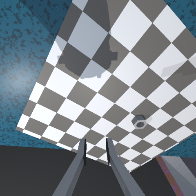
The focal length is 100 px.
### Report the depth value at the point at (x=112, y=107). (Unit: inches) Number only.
10.8

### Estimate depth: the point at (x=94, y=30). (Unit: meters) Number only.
0.186

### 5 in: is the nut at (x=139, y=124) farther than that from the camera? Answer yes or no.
yes

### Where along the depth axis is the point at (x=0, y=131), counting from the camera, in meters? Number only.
0.291

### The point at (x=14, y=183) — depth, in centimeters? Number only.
50.8

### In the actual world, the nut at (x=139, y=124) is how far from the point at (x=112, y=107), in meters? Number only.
0.098

